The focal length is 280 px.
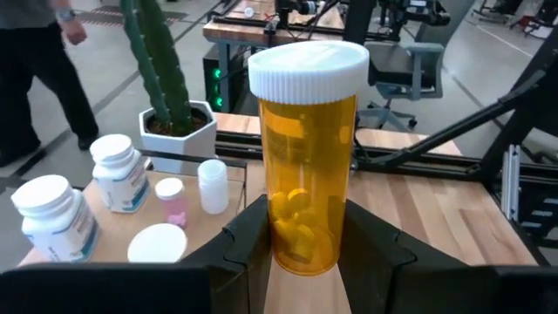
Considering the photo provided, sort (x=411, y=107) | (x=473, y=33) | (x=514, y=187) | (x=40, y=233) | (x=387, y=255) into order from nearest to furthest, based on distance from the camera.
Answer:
(x=387, y=255) < (x=40, y=233) < (x=514, y=187) < (x=411, y=107) < (x=473, y=33)

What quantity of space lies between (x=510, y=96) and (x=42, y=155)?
2430mm

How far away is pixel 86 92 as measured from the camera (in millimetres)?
2557

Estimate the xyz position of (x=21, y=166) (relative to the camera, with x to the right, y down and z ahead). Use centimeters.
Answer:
(-165.1, 4.3, 177.8)

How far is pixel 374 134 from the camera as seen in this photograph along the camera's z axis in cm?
78.3

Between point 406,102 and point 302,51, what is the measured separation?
10.063 feet

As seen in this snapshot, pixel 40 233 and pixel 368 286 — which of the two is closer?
pixel 368 286

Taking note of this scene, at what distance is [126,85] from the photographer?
2.71 m

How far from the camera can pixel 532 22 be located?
5337 mm

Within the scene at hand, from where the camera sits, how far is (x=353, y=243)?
80 millimetres

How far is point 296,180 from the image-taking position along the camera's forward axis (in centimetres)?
7.7

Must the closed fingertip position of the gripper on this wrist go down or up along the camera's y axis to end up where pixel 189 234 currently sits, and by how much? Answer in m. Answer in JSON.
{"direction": "down", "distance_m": 0.065}

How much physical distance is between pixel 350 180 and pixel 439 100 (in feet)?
9.18

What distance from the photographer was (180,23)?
430.9cm

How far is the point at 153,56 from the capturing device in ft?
1.41

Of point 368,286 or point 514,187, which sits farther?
point 514,187

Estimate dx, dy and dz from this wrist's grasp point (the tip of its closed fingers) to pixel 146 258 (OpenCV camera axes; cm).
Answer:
(-11.8, 6.0, 11.4)

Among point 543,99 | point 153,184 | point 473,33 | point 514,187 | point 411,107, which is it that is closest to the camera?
point 153,184

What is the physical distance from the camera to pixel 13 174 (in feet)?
5.64

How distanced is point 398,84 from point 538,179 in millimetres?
1417

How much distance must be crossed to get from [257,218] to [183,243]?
7.06 inches

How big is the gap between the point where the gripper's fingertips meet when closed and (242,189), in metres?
0.28

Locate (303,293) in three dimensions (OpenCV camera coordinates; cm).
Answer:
(3.5, 20.3, 42.6)

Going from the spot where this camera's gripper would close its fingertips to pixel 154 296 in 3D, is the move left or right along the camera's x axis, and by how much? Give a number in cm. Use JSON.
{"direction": "left", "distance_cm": 2.6}

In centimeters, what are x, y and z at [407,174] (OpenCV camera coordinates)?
(29.6, 3.4, 65.9)

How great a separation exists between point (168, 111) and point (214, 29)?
1.25 metres

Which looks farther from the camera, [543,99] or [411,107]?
[411,107]
